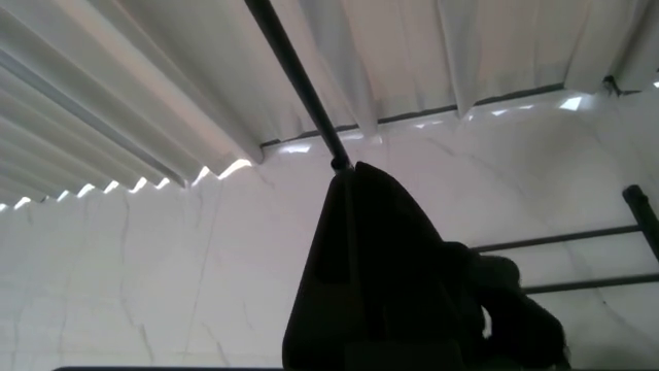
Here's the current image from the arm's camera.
From the lens, the spot at x=485, y=27 is about 1.10 m away.
The spot at x=228, y=181 is at a depth of 1.61 m.
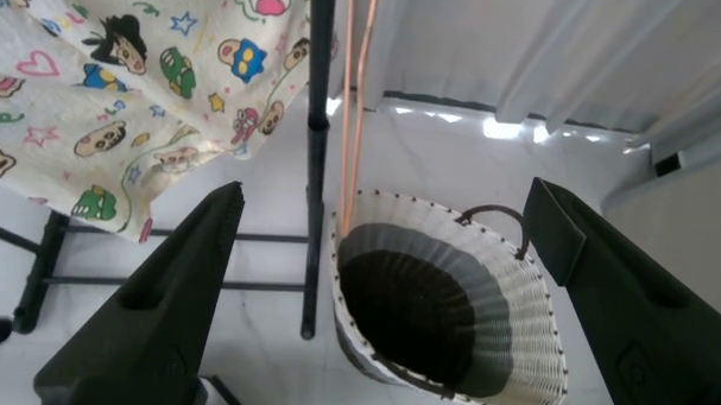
From the lens, the spot at x=579, y=57 is about 1.18 m away.
The spot at x=470, y=120 is at a depth of 1.42 m.
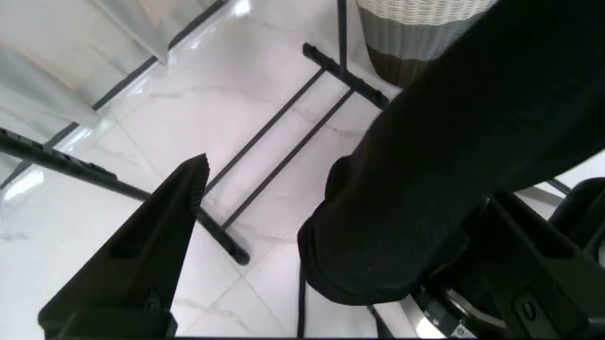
From the lens, the spot at x=281, y=254 is about 0.98 m away.
The spot at x=31, y=35 is at a depth of 0.97 m.
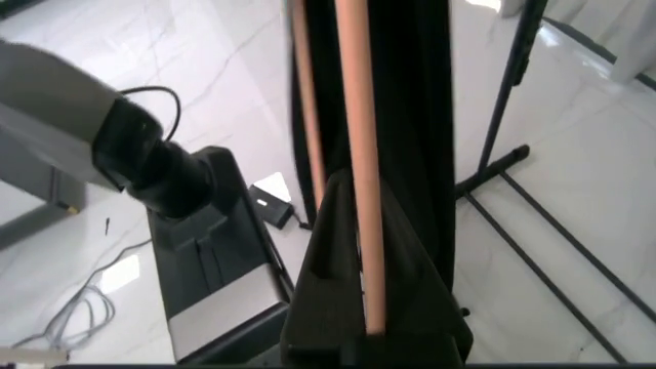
From the lens, the spot at x=627, y=237 is about 0.96 m away.
The spot at x=82, y=254 is at a depth of 1.40 m.
